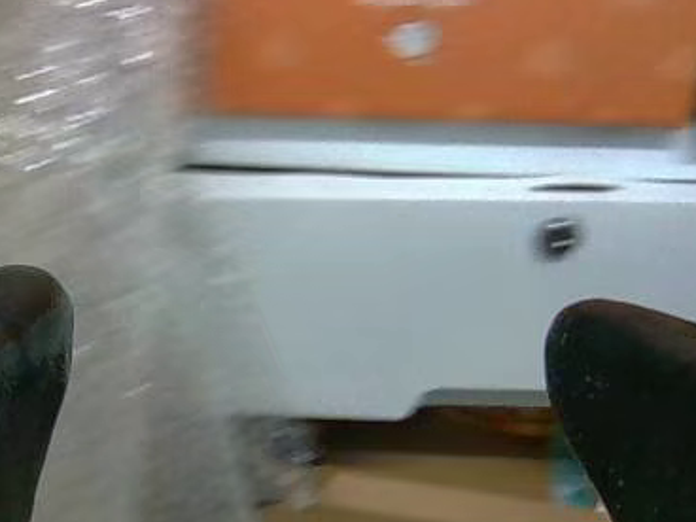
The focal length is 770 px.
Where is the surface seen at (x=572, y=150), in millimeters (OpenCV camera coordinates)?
(112, -56, 404)

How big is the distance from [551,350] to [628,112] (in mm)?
309

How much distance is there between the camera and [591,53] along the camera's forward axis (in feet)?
1.218

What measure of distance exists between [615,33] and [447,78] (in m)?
0.076

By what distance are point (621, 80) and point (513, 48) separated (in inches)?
2.09

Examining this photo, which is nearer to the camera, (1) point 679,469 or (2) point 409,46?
(1) point 679,469

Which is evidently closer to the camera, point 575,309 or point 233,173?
point 575,309

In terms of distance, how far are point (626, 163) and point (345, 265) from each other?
0.491 ft

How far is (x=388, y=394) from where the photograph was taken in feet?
1.463

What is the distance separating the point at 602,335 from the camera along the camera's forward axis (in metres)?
0.094

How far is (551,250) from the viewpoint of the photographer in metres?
0.401

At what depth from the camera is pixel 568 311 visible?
0.103 metres

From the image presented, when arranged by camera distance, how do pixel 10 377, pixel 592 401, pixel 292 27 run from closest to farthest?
1. pixel 10 377
2. pixel 592 401
3. pixel 292 27

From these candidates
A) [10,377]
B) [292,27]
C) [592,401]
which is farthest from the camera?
[292,27]

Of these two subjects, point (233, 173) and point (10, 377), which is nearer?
point (10, 377)

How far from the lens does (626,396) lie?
3.43 inches

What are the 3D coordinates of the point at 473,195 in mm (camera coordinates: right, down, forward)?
(61, -32, 390)

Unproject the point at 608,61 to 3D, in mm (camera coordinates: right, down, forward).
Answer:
(119, -92, 373)

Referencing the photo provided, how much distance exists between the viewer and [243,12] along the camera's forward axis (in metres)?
0.359

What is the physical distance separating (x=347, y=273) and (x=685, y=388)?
1.086 feet

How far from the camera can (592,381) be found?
0.095 metres

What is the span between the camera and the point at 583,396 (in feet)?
0.319

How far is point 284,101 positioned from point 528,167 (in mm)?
129
